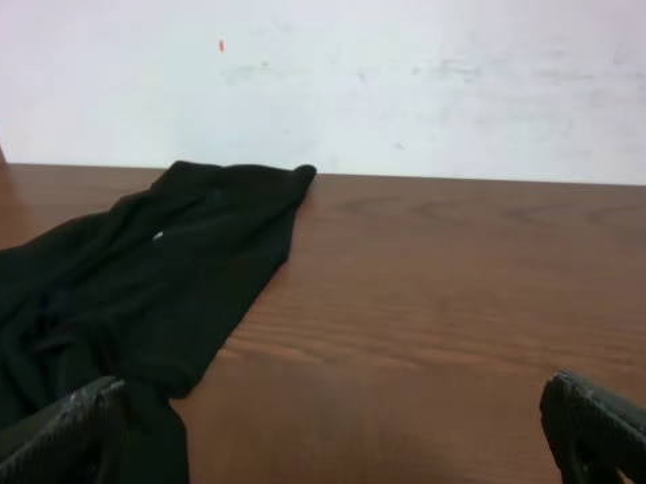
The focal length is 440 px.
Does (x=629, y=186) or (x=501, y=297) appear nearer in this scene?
(x=501, y=297)

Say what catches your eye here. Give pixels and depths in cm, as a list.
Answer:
- white wall (444, 81): 53.8 cm

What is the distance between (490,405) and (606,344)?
12.0cm

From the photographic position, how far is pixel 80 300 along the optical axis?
1.180 ft

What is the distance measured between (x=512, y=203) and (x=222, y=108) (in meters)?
0.395

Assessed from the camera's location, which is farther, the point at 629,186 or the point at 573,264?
the point at 629,186

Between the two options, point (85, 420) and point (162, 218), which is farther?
point (162, 218)

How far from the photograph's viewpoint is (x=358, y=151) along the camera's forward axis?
23.53 inches

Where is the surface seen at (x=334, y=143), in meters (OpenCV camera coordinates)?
(0.016, -0.134, 0.596)

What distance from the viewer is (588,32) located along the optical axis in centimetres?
49.3

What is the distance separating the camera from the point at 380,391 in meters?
0.296

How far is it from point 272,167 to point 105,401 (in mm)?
555

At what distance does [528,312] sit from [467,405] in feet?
0.390

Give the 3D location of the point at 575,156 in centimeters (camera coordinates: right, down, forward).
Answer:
(33.8, -11.4, 57.0)

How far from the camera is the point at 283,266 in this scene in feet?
1.387

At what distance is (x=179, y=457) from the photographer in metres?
0.254

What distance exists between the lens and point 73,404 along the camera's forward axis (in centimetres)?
7.8

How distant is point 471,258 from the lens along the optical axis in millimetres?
432
